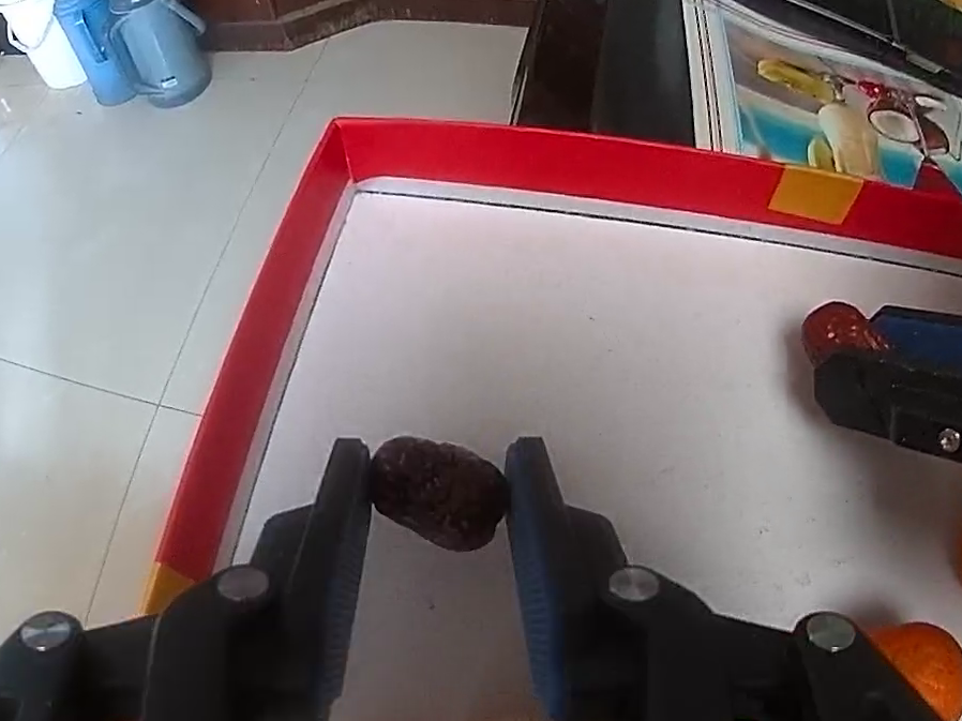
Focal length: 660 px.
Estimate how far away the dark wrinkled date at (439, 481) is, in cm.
12.2
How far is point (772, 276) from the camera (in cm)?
16.6
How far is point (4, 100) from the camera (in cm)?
153.2
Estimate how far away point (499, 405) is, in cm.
15.4
